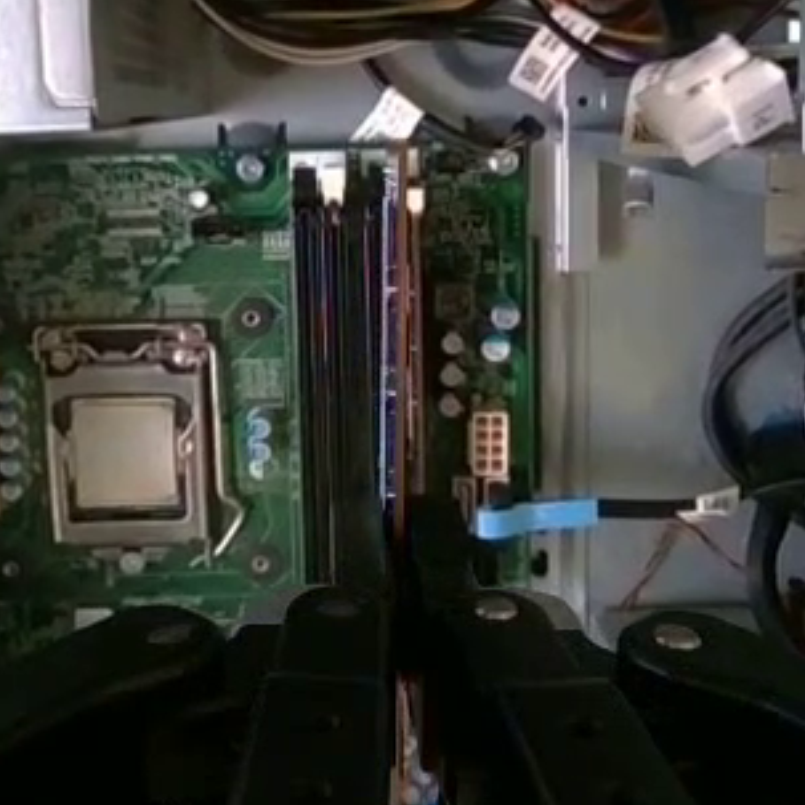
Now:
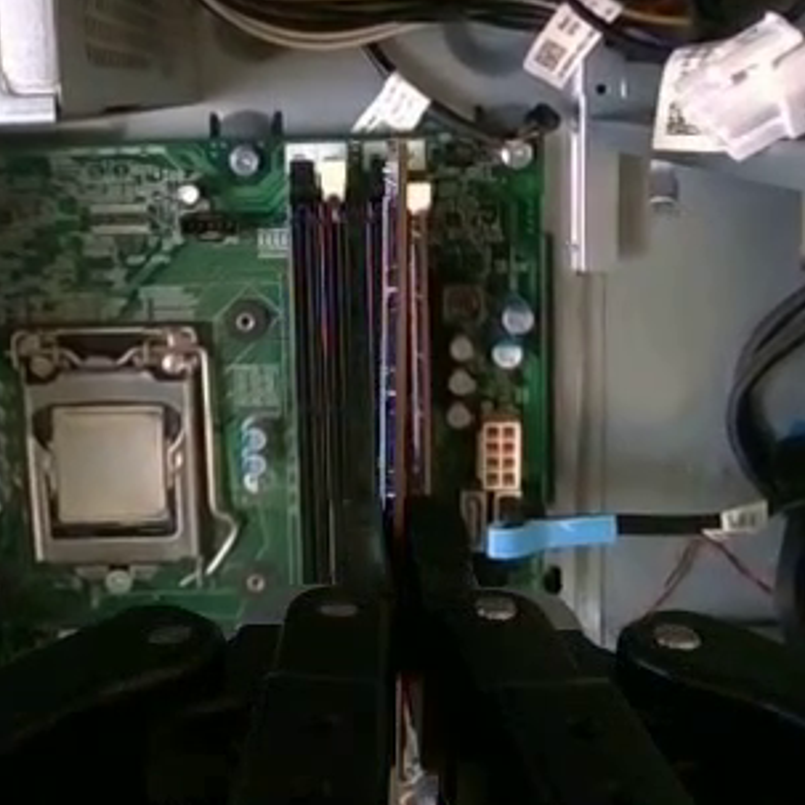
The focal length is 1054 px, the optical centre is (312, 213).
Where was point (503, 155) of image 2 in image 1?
[491, 163]
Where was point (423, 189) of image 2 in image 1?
[417, 195]
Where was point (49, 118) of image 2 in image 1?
[84, 127]
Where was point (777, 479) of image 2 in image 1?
[749, 466]
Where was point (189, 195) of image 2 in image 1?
[199, 200]
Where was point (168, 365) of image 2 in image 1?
[179, 359]
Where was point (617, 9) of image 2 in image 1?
[595, 28]
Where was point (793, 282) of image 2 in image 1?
[762, 282]
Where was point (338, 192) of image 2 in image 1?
[338, 197]
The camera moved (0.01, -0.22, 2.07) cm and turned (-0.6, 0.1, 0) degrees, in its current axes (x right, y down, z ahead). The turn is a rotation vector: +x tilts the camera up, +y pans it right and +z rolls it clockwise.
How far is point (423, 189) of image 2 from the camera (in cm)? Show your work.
Same point in image 1: (417, 195)
Lens distortion: small
With the camera's turn undone = (417, 195) rotated by (0.6, -0.1, 0) degrees = (415, 184)
Shift in x = 415 - 423 = -8 px, too small to triangulate
Depth ≈ 27.1 cm
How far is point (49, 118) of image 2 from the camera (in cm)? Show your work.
Same point in image 1: (84, 127)
Lens distortion: small
With the camera's turn undone = (84, 127) rotated by (0.6, -0.1, 0) degrees = (82, 116)
Shift in x = 82 - 49 = 33 px
Pixels from centre = 82 - 312 = -230 px
Depth = (focal length * move right - pixels from centre * move ahead) / shift = (1054 * 0.01 - (-230) * 2.07) / 33 = (10.54 - (-476.1)) / 33 = 486.64 / 33 = 14.7 cm
